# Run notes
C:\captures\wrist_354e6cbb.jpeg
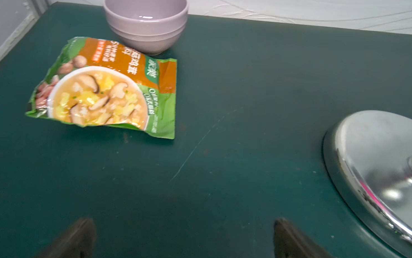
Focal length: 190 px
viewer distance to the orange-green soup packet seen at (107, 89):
0.186 metres
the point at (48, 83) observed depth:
0.170 metres
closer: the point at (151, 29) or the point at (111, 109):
the point at (111, 109)
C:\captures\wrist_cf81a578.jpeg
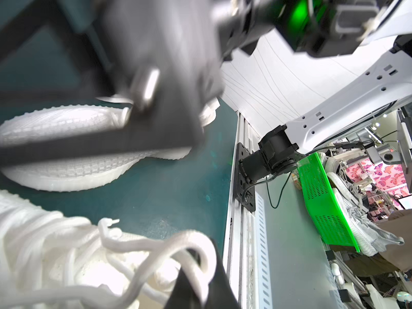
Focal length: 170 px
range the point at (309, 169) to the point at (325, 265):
0.340 metres
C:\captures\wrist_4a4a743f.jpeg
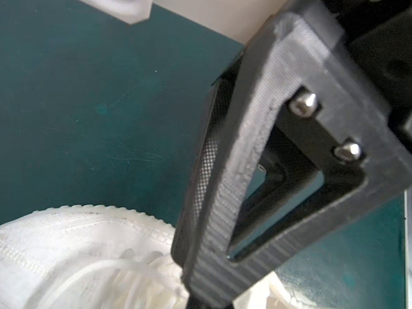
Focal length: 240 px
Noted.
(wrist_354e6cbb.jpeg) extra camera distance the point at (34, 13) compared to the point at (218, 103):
0.097 metres
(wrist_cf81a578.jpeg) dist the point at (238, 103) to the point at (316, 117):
0.396 metres
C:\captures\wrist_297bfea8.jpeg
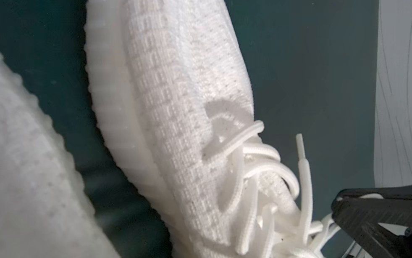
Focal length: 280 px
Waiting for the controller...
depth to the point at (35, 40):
0.113 metres
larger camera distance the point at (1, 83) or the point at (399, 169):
the point at (399, 169)
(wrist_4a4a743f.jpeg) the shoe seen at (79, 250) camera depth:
0.148 metres
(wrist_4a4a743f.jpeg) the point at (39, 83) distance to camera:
0.252 metres
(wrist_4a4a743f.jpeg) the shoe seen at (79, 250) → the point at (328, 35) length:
0.164 metres
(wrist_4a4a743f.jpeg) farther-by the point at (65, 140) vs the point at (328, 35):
0.158 metres
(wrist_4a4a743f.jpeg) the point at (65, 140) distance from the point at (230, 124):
0.205 metres
